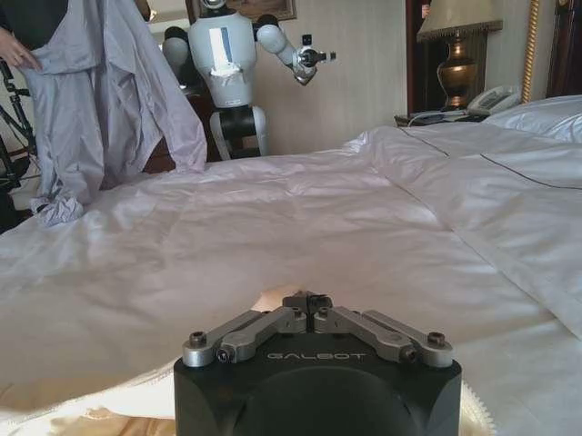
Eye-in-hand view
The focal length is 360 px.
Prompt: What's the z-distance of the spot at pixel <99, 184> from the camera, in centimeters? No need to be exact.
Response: Around 119 centimeters.

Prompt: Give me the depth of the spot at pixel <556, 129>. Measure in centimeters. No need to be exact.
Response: 116 centimeters.

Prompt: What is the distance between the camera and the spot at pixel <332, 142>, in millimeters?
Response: Around 3457 millimeters.

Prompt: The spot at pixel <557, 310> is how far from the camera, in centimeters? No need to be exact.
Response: Maybe 37 centimeters.

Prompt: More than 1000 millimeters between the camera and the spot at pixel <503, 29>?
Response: yes

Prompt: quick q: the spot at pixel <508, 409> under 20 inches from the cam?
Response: yes

